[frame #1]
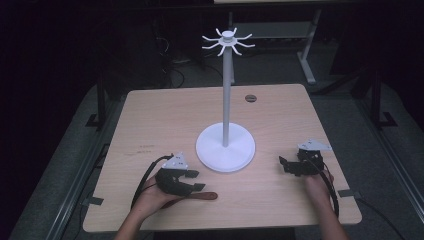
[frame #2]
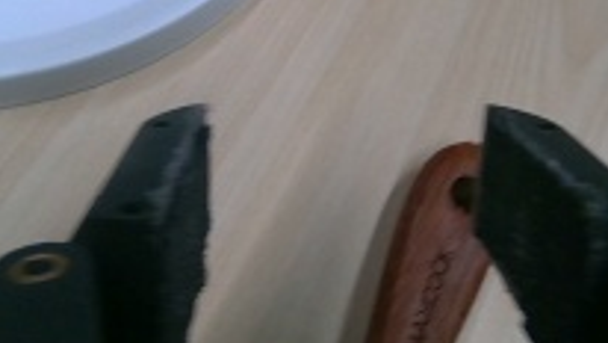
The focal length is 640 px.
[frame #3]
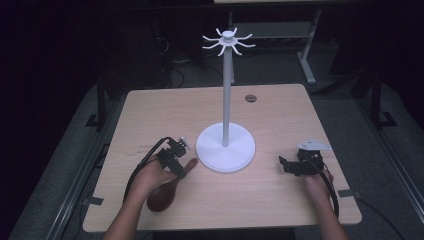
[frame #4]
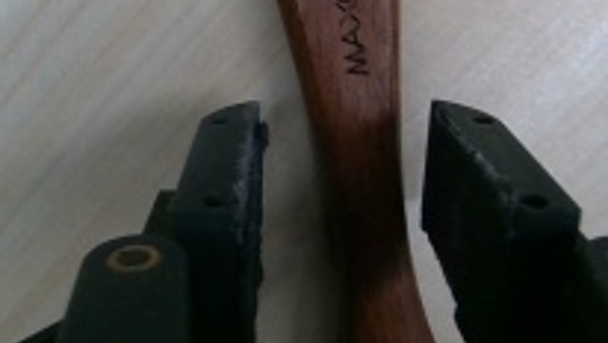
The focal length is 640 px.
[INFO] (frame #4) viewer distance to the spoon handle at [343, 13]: 10 cm
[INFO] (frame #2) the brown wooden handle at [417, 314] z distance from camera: 14 cm
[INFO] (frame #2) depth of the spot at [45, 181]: 15 cm
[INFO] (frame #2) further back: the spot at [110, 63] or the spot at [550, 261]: the spot at [110, 63]
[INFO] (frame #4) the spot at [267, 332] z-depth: 13 cm
